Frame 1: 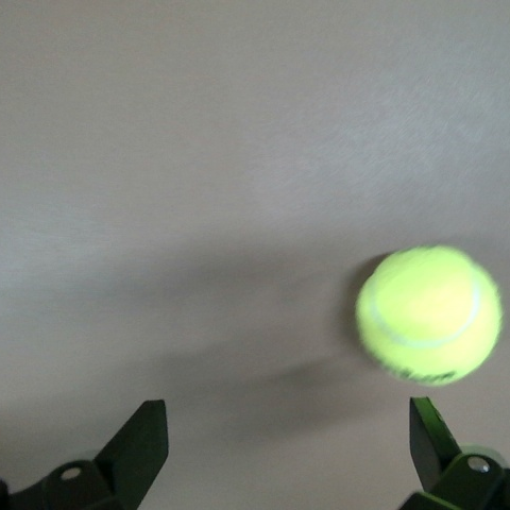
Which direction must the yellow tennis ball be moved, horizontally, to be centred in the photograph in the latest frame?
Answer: left
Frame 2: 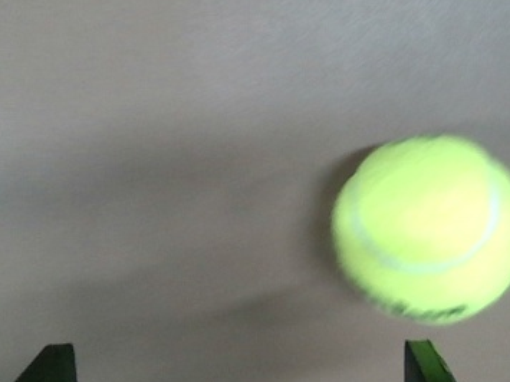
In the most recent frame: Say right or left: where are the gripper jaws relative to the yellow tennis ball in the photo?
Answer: left
